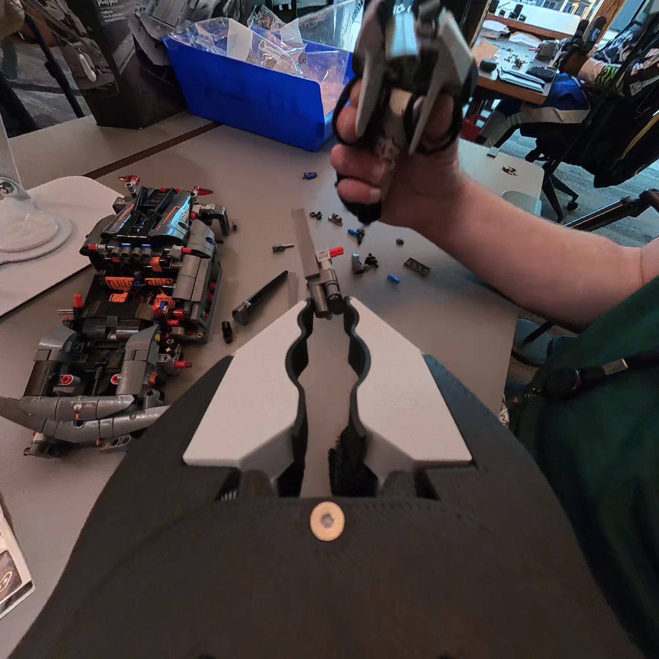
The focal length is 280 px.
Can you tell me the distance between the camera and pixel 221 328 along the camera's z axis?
0.277 metres

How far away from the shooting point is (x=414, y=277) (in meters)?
0.351

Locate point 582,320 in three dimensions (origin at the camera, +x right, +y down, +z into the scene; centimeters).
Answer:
(29.1, -1.0, 31.8)

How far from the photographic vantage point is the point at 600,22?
1.447 metres

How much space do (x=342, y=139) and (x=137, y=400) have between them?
0.825 feet

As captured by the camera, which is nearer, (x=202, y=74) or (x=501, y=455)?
(x=501, y=455)

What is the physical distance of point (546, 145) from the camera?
1.592m

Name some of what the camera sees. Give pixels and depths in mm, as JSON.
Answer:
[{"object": "bin", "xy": [256, 92], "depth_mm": 454}, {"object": "table", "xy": [249, 171], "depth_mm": 445}, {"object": "half-built model", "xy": [125, 307], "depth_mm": 227}]

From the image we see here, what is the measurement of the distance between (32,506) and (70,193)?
36.7 centimetres

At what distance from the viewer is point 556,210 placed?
1.902 meters

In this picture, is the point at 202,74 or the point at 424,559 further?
the point at 202,74

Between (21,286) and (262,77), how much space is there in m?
0.434

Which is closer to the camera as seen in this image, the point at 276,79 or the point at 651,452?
the point at 651,452

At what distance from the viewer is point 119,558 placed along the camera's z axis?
0.157 feet

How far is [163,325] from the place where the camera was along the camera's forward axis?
23.1cm

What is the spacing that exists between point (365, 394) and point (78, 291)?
0.338 meters

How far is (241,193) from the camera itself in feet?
1.339

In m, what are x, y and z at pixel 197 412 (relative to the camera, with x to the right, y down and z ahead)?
(-0.035, 0.022, 0.074)
